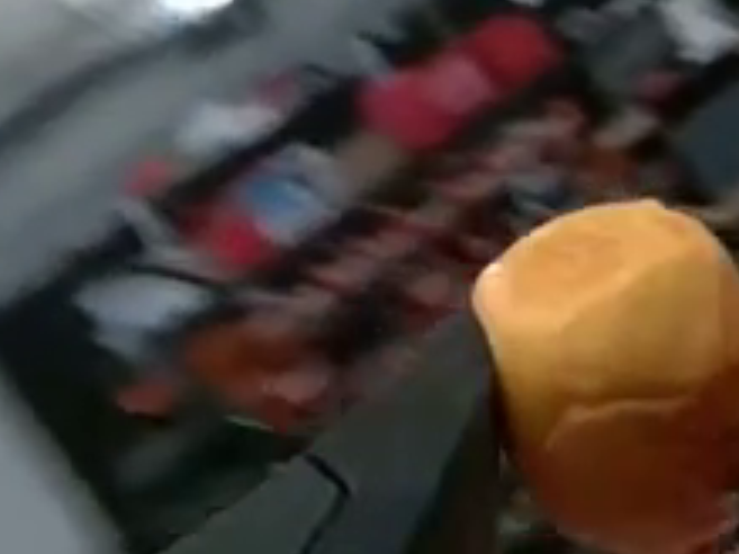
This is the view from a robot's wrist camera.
### In three-dimensional space, how far apart are the spot at <217, 45> and the spot at <197, 150>?
around 1.4 feet

### What's the z-distance of the spot at <420, 332> from the camera?
around 8.0 feet

### Report the depth value at the spot at <217, 45>.
around 14.6 feet

### Okay, how far behind the spot at <217, 336> does the spot at <197, 150> sit?
around 5.4 feet

### Guess how far the spot at <460, 11> is from the lens.
around 14.7 feet

